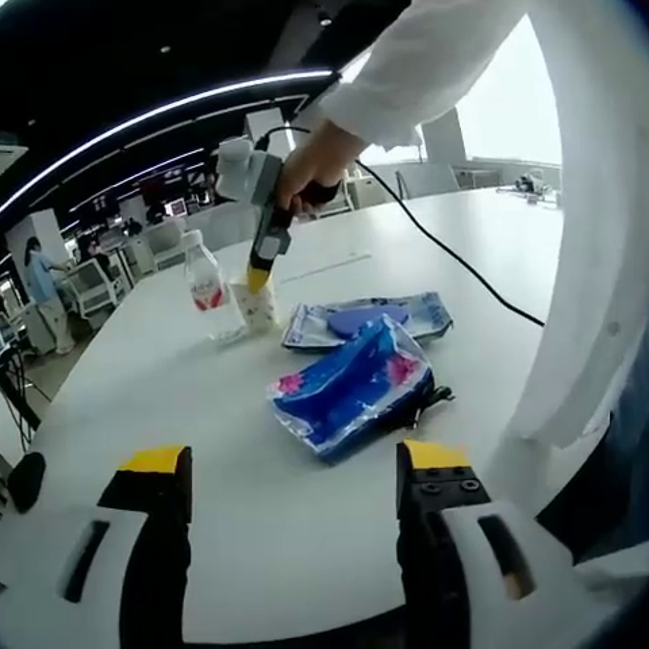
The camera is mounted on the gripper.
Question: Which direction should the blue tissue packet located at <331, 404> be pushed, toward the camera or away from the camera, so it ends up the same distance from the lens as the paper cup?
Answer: Away from the camera

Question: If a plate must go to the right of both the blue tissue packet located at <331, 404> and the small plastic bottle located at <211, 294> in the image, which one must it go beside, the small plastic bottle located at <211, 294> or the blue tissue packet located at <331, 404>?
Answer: The blue tissue packet

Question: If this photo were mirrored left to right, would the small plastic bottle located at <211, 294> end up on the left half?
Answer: No

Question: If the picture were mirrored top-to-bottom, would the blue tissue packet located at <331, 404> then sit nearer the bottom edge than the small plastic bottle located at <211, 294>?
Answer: No

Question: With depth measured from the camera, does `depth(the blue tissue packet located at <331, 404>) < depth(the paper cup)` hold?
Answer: Yes

